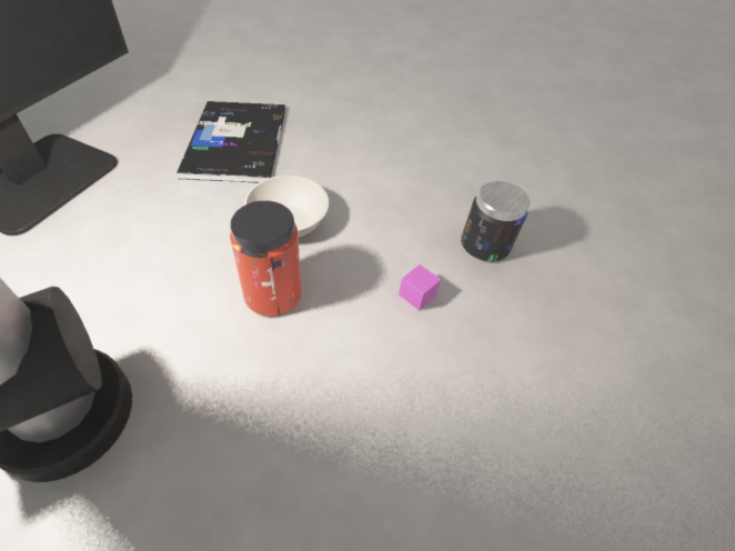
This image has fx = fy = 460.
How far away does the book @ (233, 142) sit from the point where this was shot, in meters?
0.813 meters
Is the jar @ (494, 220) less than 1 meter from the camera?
yes
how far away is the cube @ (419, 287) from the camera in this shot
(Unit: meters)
0.603 meters
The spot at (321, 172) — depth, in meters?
0.797 meters
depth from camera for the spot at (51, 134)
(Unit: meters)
0.799 meters
